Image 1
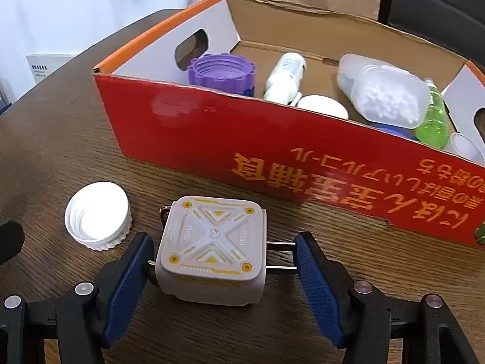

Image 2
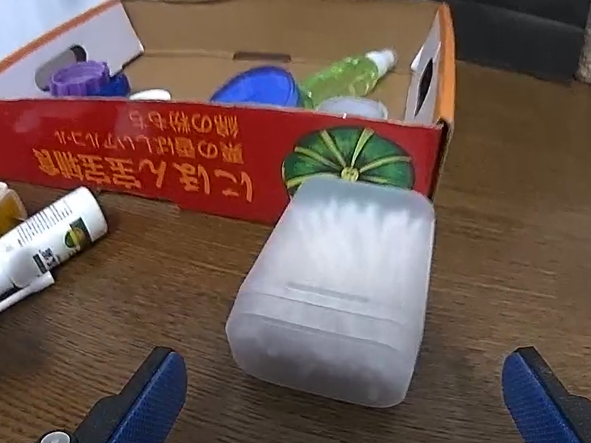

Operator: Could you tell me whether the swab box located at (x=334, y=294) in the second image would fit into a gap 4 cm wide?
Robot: No
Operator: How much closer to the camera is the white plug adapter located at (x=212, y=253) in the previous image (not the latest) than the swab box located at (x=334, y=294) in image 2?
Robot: 4.9 cm
